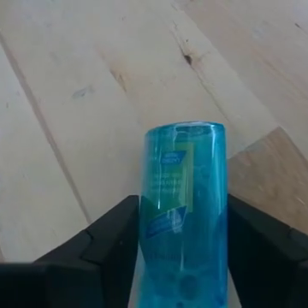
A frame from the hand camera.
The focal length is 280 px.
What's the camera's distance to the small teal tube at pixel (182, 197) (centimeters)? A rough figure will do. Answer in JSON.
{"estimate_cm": 8}
